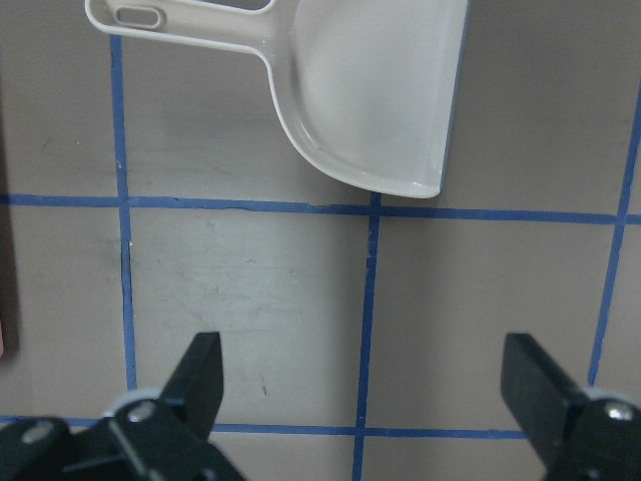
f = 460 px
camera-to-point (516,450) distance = 48cm
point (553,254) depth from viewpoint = 46cm
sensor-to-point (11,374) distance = 45cm
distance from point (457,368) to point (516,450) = 11cm
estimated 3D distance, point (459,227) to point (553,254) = 10cm
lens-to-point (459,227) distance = 45cm
